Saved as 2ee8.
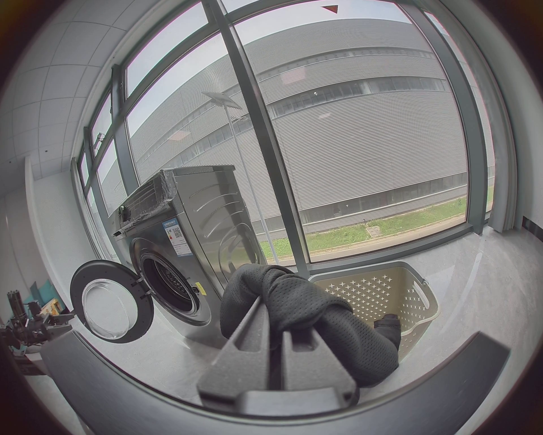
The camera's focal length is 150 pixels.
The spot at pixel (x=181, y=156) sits 98.5 centimeters from the camera.
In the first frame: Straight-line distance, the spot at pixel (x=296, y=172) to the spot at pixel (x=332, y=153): 24.0 centimeters.
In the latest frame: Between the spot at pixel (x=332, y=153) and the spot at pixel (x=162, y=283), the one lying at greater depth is the spot at pixel (x=332, y=153).
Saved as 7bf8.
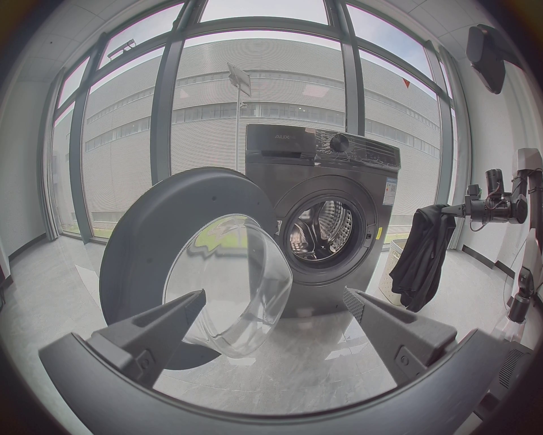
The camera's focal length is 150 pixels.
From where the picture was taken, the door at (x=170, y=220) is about 17.0 centimeters away.
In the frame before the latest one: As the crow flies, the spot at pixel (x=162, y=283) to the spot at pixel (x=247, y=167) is 80.5 centimeters.
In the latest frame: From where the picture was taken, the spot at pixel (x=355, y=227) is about 54.6 centimeters away.
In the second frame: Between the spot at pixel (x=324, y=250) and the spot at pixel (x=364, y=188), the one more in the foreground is the spot at pixel (x=364, y=188).
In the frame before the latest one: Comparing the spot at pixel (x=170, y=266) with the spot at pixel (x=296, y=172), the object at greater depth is the spot at pixel (x=296, y=172).
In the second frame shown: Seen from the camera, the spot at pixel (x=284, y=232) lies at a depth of 51.0 centimeters.
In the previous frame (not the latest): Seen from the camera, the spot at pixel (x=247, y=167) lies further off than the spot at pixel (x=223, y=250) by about 40.4 centimeters.
